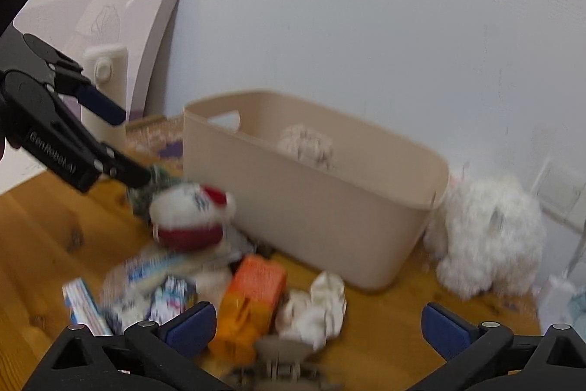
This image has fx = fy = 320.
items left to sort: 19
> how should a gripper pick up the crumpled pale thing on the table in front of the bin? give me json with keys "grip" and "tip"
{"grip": "gentle pinch", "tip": "grab a raised fold and lift slowly so it doesn't snag nearby items"}
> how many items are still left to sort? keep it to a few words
19 items left
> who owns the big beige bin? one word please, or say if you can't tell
unknown
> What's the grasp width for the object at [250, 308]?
It measures about 41 mm.
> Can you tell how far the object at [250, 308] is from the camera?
Maybe 223 mm.
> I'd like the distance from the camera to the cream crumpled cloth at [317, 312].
It's 241 mm away.
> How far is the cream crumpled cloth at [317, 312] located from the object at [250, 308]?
The distance is about 52 mm.
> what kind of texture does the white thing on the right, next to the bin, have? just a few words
fluffy and shaggy
